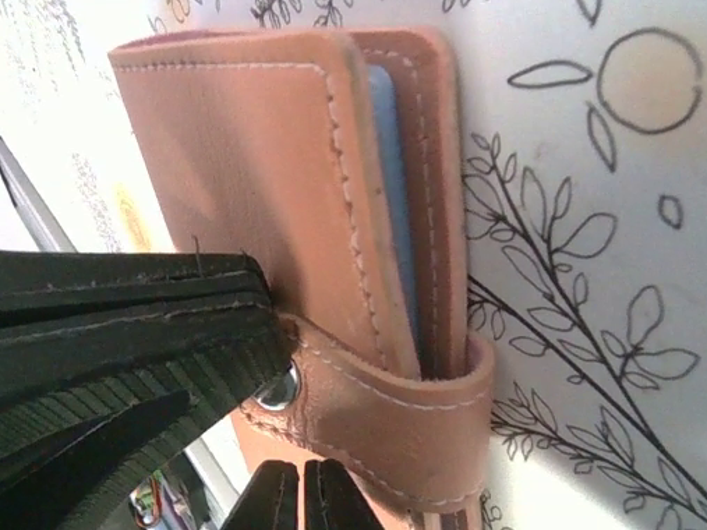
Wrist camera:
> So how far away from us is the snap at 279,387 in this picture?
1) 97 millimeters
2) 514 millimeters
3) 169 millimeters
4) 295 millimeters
1)
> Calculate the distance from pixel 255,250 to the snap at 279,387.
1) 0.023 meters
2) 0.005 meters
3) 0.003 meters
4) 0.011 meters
1)
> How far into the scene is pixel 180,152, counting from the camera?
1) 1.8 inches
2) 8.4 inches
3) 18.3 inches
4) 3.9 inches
4)
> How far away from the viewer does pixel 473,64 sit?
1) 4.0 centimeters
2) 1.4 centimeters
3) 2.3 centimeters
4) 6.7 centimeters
4)
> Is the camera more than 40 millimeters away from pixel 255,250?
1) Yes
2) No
1)
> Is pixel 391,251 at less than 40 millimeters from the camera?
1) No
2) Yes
1)
